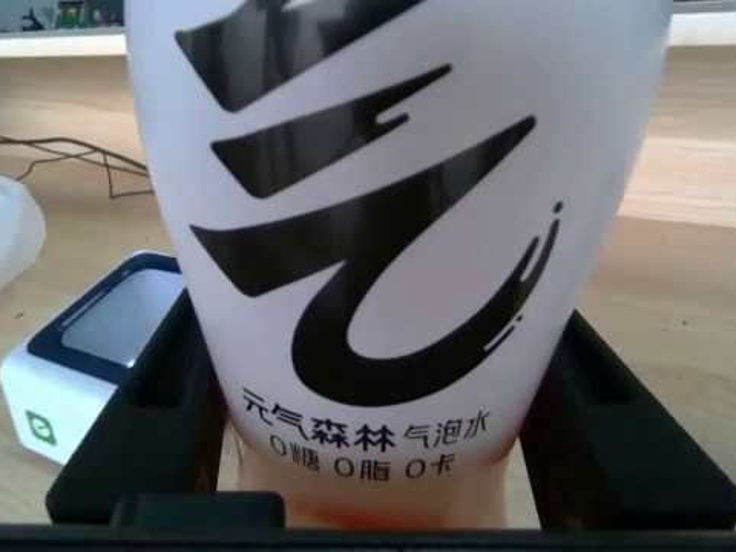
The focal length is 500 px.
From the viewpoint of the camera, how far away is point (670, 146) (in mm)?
434

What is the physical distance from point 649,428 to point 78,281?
1.435 ft

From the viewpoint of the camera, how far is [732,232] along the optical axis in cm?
43.5

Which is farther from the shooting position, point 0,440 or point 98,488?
point 0,440

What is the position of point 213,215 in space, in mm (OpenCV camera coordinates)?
(-20, -8, 62)

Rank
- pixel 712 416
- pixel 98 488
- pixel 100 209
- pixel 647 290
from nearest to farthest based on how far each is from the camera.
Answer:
pixel 98 488
pixel 712 416
pixel 647 290
pixel 100 209

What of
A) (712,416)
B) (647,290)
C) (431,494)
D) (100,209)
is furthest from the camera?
(100,209)

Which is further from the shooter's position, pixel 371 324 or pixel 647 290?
pixel 647 290

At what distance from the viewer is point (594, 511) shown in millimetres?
73

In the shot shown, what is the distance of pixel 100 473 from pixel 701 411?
0.30m

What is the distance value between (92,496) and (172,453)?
0.01 m

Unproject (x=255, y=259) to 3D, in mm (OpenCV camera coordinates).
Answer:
(-15, -2, 63)

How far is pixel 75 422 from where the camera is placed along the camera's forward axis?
0.711 feet

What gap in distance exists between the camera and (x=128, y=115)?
0.64 metres

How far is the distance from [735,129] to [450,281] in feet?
1.51

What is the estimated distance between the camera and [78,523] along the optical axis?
60 mm

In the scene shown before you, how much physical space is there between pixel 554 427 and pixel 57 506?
0.08m

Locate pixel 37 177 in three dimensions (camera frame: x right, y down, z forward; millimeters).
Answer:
(-458, -137, 652)

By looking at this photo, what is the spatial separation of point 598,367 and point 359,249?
0.05 metres

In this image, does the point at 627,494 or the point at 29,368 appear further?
the point at 29,368

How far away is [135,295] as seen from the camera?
0.27 m

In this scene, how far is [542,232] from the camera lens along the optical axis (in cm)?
6.4

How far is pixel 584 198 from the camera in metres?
0.06
